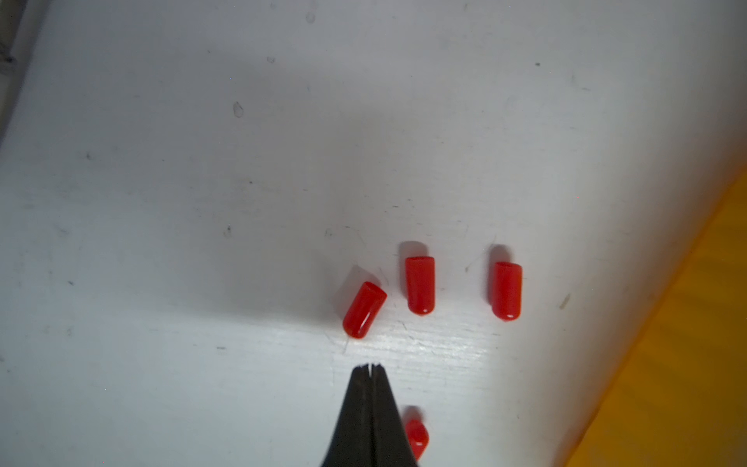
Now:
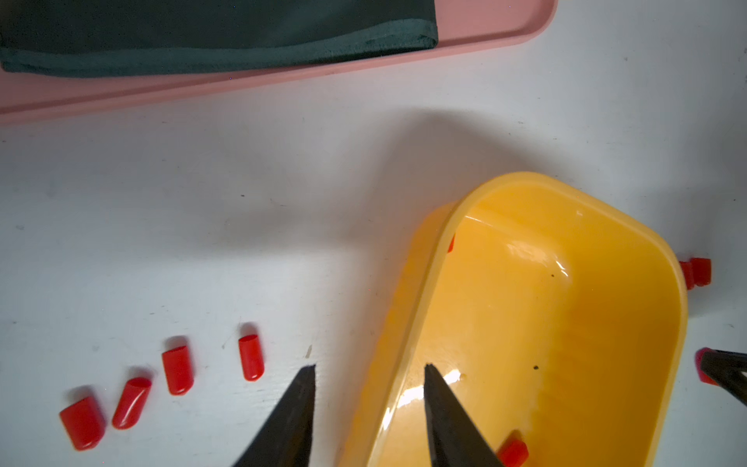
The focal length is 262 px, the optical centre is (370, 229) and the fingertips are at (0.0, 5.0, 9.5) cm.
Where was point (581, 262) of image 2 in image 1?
out of view
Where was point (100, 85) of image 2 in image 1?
out of view
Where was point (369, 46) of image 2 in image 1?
out of view
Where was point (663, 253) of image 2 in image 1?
out of view
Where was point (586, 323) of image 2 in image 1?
out of view
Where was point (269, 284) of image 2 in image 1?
[540, 200]
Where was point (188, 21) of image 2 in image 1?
out of view
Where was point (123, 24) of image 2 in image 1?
out of view
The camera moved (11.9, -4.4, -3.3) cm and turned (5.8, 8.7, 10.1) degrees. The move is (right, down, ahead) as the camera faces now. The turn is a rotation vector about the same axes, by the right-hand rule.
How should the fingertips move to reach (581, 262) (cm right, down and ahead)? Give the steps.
In image 1: out of view, so can't triangulate
Estimated depth ≈ 18.8 cm
Right of the camera ≈ 15.3 cm
Down from the camera ≈ 2.3 cm
From the fingertips = (right, down, depth) − fingertips = (15.3, 2.3, 18.8) − (0.0, 5.0, 9.5) = (15.3, -2.7, 9.3) cm
Between the fingers? no
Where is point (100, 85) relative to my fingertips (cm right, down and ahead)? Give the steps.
In image 1: out of view, so can't triangulate
Estimated depth ≈ 13.8 cm
Right of the camera ≈ -14.3 cm
Down from the camera ≈ -7.1 cm
From the fingertips = (right, down, depth) − fingertips = (-14.3, -7.1, 13.8) − (0.0, 5.0, 9.5) = (-14.3, -12.1, 4.3) cm
Between the fingers? no
